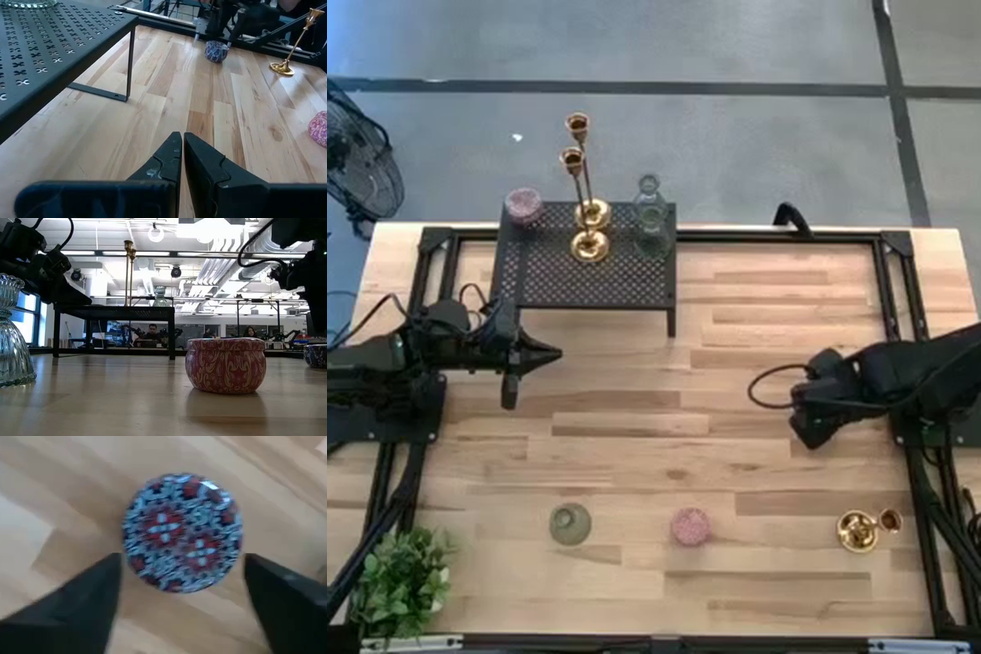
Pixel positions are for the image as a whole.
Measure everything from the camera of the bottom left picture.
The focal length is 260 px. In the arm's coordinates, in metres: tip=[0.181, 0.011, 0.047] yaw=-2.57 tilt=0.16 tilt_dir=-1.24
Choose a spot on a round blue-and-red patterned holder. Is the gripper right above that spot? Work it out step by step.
Round blue-and-red patterned holder: at (182, 532)
Where the gripper would land: (187, 558)
Offset right in the image ≈ -0.003 m
Offset up in the image ≈ 0.012 m
Image right, in the arm's axes = (cos(yaw), sin(yaw)) = (cos(-2.57), sin(-2.57)) = (-0.841, -0.541)
Image up, in the arm's axes = (-sin(yaw), cos(yaw)) = (0.541, -0.841)
Move = offset right × image right + offset up × image up = -0.003 × (-0.841, -0.541) + 0.012 × (0.541, -0.841) = (0.009, -0.008) m
New position = tip + move = (0.181, 0.011) + (0.009, -0.008) = (0.190, 0.003) m
Distance to move = √(0.009² + (-0.008)²) = 0.012 m
Lined up (within 0.02 m)? 0.012 < 0.02, so yes
